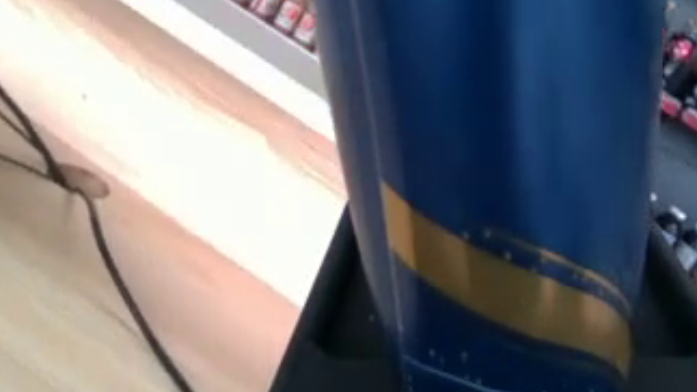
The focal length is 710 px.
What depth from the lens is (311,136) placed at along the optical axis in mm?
508

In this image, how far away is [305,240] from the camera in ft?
1.72

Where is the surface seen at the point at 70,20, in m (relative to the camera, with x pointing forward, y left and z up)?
(0.553, 0.204, 0.131)

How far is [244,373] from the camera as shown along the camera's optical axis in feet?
1.43

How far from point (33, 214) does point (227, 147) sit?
0.13m

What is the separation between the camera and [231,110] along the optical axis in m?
0.53

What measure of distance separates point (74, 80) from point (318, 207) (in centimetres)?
21.3

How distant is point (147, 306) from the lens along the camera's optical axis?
1.465ft

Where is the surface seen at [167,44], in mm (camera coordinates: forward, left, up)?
(532, 129, 110)

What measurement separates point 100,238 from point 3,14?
0.706ft

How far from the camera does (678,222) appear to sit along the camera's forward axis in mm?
1613

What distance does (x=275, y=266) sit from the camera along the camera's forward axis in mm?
536

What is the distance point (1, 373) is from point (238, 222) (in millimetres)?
217

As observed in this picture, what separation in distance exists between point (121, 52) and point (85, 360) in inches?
10.00

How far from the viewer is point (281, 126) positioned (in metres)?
0.52

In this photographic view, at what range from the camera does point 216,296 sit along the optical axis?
1.619ft

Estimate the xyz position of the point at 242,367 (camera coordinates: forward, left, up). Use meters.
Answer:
(0.440, 0.061, -0.103)
